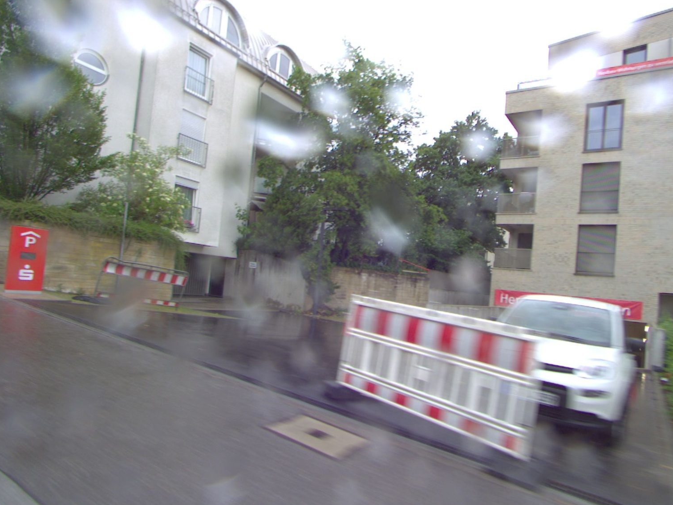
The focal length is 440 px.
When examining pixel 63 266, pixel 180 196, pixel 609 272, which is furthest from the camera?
pixel 609 272

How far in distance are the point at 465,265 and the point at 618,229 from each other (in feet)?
35.3

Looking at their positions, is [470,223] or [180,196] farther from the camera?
[470,223]

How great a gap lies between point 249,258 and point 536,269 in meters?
14.4

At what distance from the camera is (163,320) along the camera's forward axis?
1229 cm

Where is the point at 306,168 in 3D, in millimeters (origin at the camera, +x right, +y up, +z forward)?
(-1461, 3955, 21850)

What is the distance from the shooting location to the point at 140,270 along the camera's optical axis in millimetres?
13730

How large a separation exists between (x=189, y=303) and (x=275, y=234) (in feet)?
15.8

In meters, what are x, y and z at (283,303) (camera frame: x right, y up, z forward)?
(-2.45, -2.29, 20.71)

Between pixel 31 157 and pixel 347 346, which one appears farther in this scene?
pixel 347 346

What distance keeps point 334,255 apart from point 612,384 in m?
19.5

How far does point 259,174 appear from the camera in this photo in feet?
69.7

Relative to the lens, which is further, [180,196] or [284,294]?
[284,294]

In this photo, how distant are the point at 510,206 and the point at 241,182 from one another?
14033mm

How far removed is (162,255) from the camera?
14271mm

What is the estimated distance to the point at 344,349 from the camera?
69.7 ft

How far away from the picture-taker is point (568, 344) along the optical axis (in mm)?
4756

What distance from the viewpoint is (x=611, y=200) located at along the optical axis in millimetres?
20076

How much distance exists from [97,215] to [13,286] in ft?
17.2

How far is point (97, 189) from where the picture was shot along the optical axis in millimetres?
17312

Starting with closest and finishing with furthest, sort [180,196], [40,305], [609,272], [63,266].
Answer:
[40,305], [63,266], [180,196], [609,272]

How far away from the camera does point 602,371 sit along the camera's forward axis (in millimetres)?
4334

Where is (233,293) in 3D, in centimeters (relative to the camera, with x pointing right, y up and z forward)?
(-524, -204, 2280)
